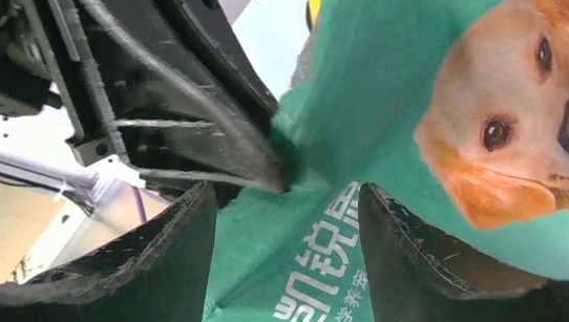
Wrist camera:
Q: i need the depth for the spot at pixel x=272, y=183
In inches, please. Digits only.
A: 6.3
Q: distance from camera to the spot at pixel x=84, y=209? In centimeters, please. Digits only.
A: 83.6
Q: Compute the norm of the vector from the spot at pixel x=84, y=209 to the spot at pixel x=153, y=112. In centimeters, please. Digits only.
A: 73.2
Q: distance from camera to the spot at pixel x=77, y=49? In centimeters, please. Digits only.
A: 17.1
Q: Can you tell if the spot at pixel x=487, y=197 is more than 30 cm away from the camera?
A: no
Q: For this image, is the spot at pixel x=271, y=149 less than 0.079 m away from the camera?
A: no
